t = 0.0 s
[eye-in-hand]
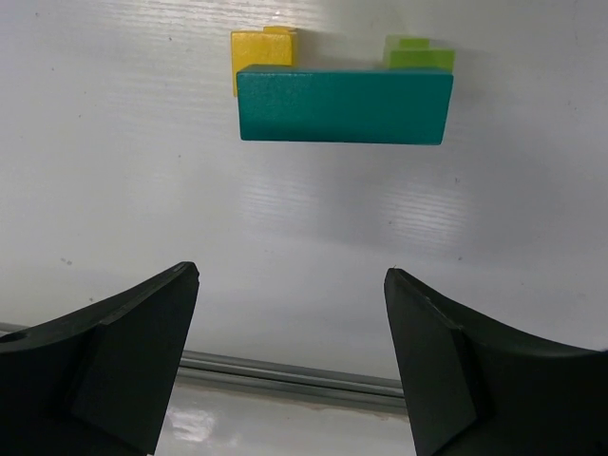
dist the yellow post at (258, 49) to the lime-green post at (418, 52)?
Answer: Approx. 0.063m
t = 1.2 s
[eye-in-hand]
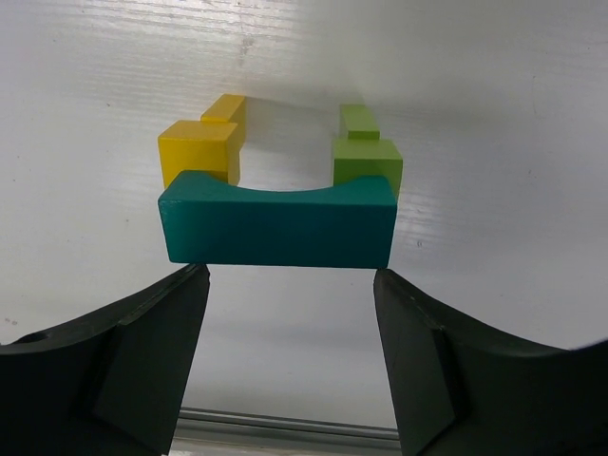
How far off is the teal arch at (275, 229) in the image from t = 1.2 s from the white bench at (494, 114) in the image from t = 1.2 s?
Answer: Approx. 0.146m
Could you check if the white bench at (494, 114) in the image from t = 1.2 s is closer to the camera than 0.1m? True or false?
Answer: False
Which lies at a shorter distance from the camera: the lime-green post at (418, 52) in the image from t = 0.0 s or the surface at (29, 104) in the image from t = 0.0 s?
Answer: The lime-green post at (418, 52) in the image from t = 0.0 s
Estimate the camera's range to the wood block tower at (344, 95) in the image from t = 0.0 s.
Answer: Approx. 0.130m
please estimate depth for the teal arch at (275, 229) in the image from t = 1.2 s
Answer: Approx. 0.119m
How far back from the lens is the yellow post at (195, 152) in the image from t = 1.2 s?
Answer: Approx. 0.134m
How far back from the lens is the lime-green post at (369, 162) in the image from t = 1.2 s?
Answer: Approx. 0.132m
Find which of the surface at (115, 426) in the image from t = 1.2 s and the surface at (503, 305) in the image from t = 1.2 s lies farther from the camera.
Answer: The surface at (503, 305) in the image from t = 1.2 s
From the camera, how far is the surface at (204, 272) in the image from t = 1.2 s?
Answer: Approx. 0.146m
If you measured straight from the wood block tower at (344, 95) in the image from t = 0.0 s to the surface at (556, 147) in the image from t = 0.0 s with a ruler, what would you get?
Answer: Approx. 0.172m
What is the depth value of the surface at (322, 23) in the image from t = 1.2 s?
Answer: Approx. 0.177m
